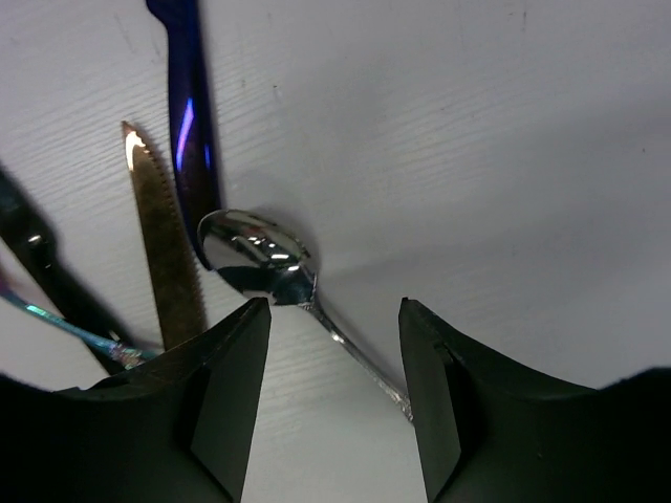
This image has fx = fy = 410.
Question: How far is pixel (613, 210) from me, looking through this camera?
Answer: 161 millimetres

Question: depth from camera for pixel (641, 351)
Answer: 174 millimetres

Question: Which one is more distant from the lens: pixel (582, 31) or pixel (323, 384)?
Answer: pixel (323, 384)

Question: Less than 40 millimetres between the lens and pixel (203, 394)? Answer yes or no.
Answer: no

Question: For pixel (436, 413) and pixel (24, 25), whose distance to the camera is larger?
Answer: pixel (24, 25)

